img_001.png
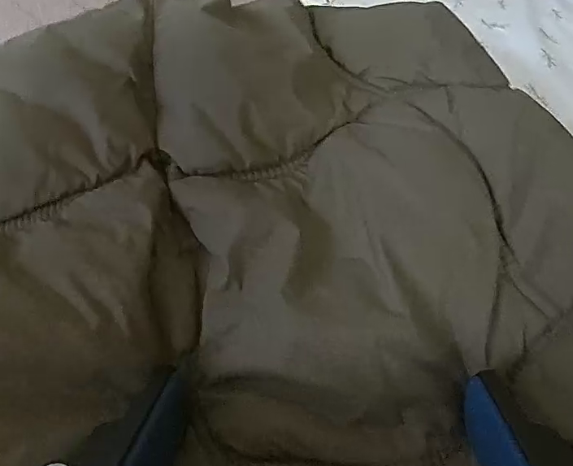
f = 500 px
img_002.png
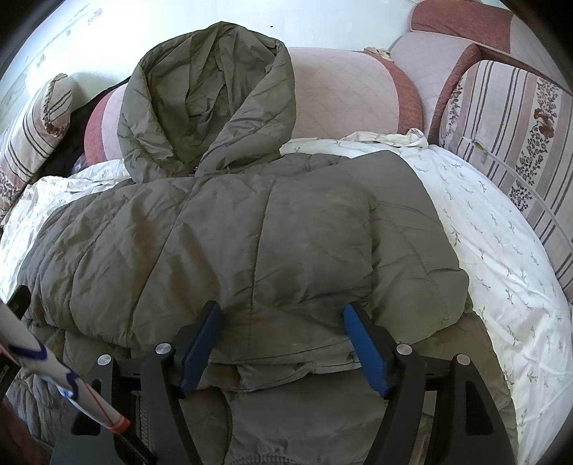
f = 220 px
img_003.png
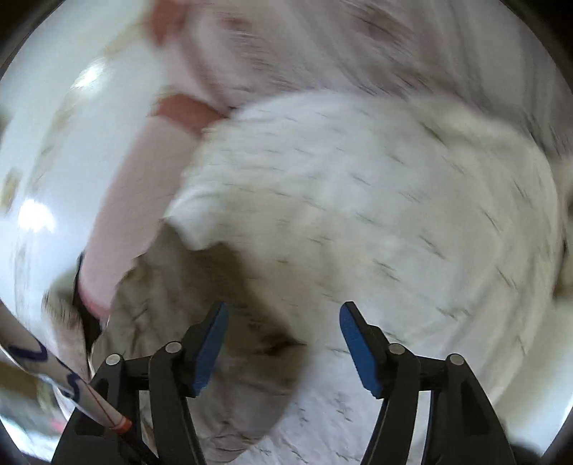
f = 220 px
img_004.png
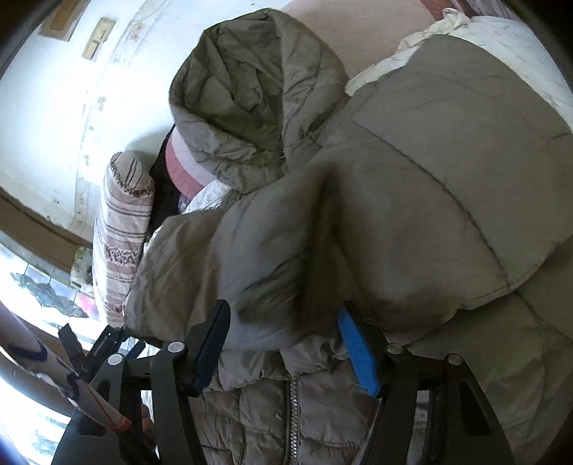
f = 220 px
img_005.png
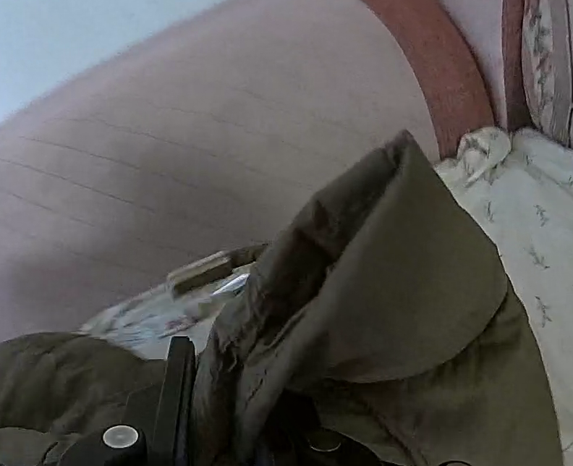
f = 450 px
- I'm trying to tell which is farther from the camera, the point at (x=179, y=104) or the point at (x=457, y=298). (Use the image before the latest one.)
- the point at (x=179, y=104)
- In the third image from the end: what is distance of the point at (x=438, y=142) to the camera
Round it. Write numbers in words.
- sixteen centimetres
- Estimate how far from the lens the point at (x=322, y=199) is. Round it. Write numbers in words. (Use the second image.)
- fourteen centimetres
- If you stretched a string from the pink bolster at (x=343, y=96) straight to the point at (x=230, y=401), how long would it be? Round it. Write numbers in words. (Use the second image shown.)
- forty-six centimetres
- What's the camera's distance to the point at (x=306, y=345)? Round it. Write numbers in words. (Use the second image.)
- eleven centimetres
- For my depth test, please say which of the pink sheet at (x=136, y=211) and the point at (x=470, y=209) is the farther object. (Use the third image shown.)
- the pink sheet at (x=136, y=211)
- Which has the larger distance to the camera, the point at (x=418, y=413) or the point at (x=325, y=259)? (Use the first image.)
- the point at (x=325, y=259)
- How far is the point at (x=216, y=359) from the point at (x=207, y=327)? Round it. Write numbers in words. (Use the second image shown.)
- three centimetres
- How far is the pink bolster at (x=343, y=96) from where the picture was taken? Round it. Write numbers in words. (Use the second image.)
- thirty-three centimetres
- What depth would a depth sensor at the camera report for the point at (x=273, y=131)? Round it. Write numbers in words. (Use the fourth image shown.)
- thirty-three centimetres
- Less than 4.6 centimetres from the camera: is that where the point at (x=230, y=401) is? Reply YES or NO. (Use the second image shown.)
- NO
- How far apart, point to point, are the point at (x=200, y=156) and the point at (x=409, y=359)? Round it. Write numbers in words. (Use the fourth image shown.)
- thirty-six centimetres
